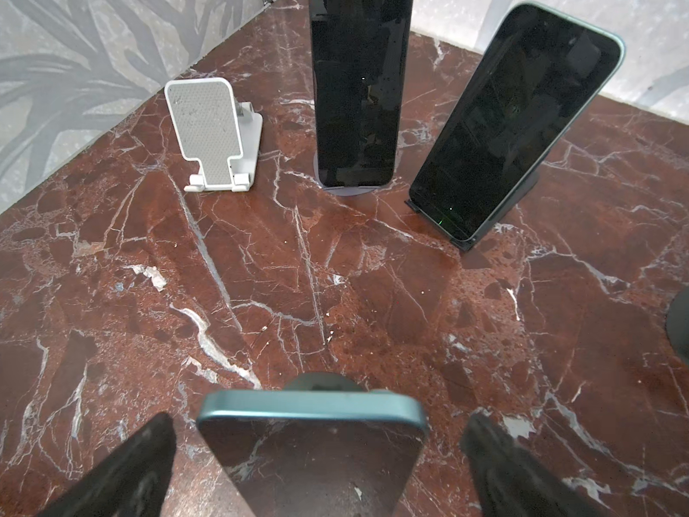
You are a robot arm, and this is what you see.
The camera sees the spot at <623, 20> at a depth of 36cm.
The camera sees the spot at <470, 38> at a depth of 44cm.
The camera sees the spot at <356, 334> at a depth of 26cm.
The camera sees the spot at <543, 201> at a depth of 31cm.
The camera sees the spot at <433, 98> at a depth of 38cm.
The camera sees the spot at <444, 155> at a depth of 25cm.
